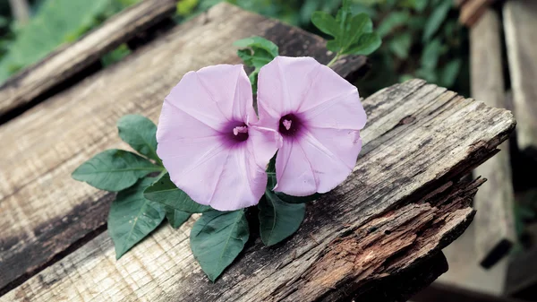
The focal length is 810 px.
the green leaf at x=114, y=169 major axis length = 2.0 in
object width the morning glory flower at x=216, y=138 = 2.8 in
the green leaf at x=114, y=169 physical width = 0.9 in
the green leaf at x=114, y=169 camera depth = 18.0 in
